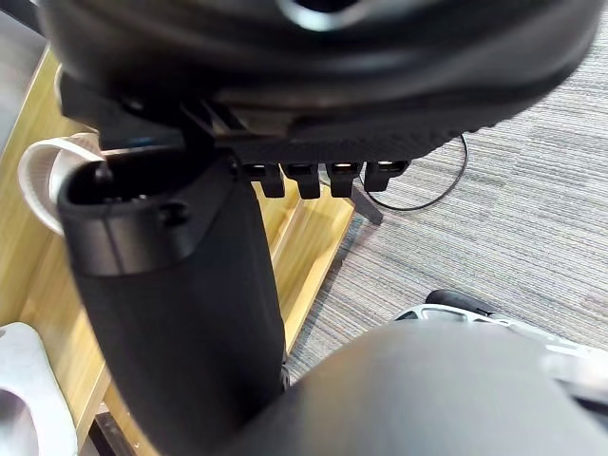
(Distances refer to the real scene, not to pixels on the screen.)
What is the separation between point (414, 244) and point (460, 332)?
0.519 meters

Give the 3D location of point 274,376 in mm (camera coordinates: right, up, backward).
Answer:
(-9, -35, -70)

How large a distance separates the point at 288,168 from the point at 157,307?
6.5cm

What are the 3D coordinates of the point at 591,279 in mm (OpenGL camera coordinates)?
(449, -76, -451)

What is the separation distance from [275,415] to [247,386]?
0.55 inches

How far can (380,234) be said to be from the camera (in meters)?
0.628

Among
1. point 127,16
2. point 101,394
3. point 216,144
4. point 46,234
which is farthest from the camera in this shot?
point 46,234

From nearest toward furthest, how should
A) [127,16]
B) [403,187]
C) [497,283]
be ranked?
[127,16] → [497,283] → [403,187]

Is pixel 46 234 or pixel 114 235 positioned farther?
pixel 46 234

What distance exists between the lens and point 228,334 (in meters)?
0.056

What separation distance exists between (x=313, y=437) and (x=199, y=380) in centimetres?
2.8

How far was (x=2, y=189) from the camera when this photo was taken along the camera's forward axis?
317 mm

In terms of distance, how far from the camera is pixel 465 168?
0.573m

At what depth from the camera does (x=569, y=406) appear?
8.6cm

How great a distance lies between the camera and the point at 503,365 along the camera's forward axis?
0.087m

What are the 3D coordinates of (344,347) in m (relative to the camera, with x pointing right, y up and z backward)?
(0.014, -0.045, -0.113)

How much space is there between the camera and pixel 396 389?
0.074 metres

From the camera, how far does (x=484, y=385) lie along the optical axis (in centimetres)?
7.7

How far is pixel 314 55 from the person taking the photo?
0.043 meters

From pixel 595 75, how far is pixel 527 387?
2.277ft

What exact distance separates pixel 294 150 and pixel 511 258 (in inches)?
22.53

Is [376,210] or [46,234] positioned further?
[376,210]

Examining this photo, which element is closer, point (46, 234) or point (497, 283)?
point (46, 234)
